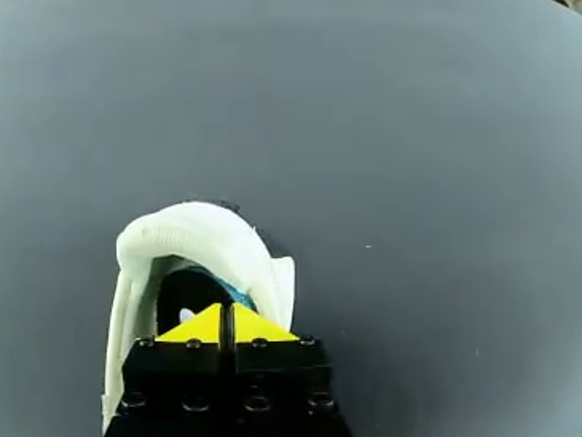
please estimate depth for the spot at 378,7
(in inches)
11 in
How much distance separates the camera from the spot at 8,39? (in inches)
10 in
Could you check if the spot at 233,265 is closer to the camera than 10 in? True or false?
true
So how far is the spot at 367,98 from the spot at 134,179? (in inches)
8 in
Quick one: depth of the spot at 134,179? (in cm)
22 cm
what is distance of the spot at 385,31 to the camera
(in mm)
277 mm
